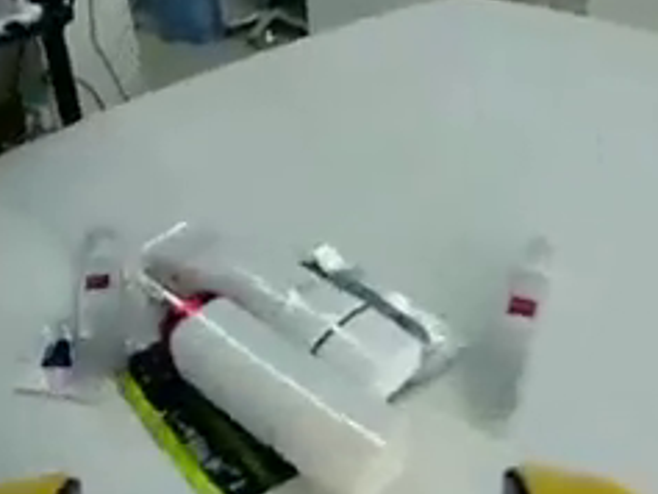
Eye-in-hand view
Operator: Going by the image alone, is the white bottle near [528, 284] on the right or the left of the small white tube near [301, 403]?
Robot: Right
Operator: With respect to the image's vertical axis, is the white bottle displaced down or up from the small white tube?
Robot: Up
Operator: In the robot's view, is the small white tube narrower than 6 cm? True or false?
Robot: True
